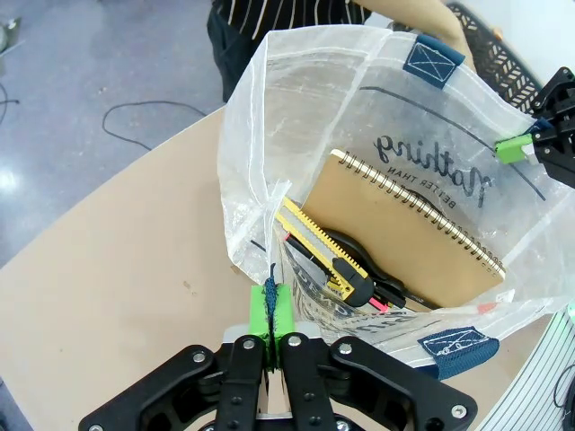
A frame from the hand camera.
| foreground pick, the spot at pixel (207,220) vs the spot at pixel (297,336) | spot at pixel (297,336) |
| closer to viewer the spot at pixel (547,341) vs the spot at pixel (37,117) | spot at pixel (547,341) |
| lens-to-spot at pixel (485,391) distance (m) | 0.365 |
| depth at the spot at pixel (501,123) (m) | 0.227 |
